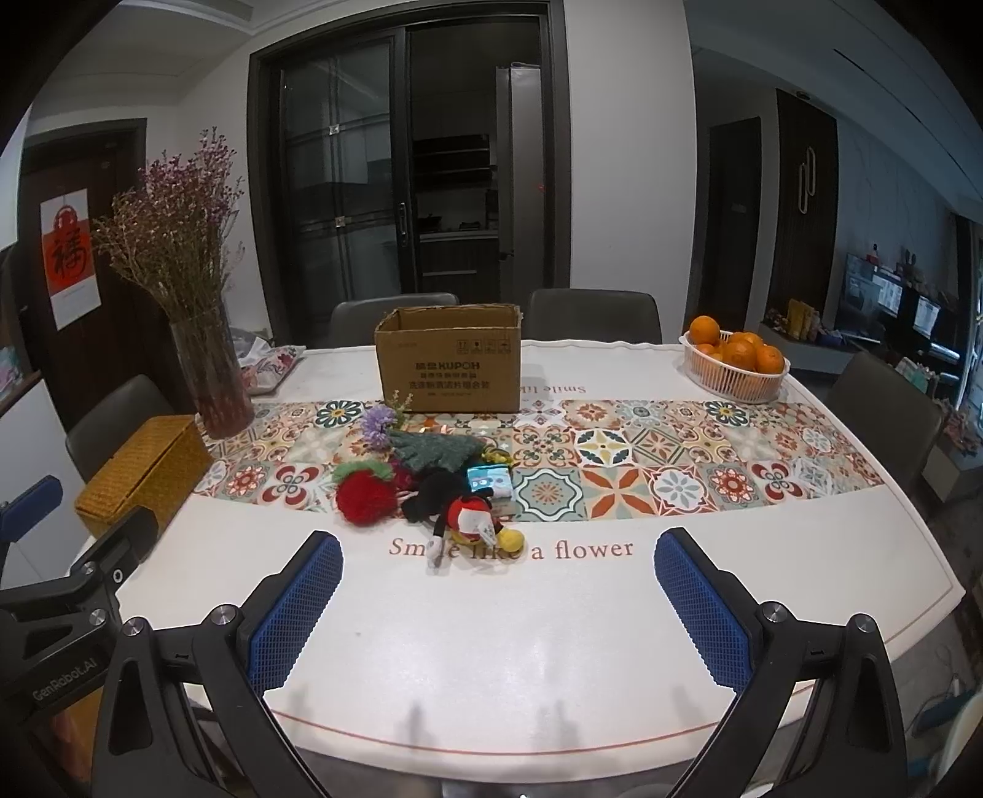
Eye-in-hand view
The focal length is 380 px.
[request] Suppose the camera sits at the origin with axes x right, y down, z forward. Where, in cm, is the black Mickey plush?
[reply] (-4.0, 8.1, 38.3)
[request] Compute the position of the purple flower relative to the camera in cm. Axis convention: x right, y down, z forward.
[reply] (-17.4, 0.0, 53.7)
